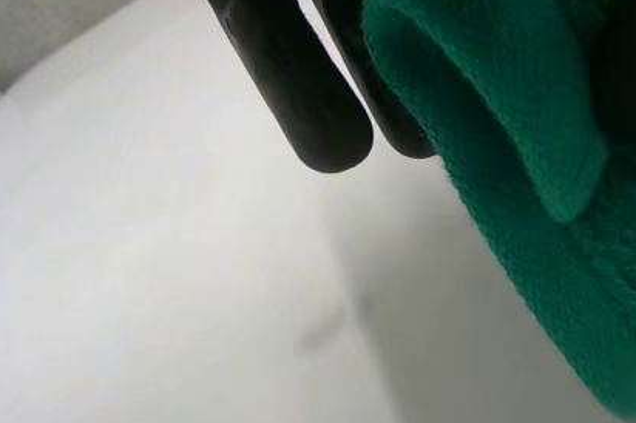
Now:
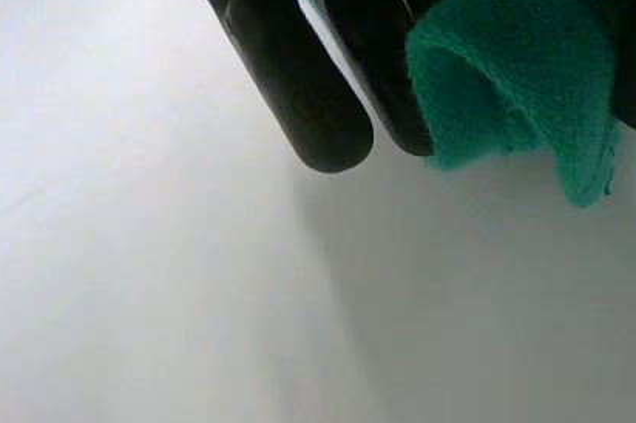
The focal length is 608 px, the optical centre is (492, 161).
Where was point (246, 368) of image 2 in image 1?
out of view
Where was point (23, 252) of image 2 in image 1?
out of view
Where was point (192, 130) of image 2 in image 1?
[185, 401]
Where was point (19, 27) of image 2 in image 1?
[34, 250]
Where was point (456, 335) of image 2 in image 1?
out of view
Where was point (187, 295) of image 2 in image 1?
out of view
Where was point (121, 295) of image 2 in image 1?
out of view
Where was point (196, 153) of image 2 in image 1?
out of view
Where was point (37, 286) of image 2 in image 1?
out of view
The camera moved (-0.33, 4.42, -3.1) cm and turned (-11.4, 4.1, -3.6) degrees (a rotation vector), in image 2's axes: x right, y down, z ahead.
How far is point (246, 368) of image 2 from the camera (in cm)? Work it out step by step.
In image 1: out of view, so can't triangulate
Depth by eye ≈ 18.1 cm
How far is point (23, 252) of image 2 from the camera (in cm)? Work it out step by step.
In image 1: out of view, so can't triangulate
Depth by eye ≈ 22.4 cm
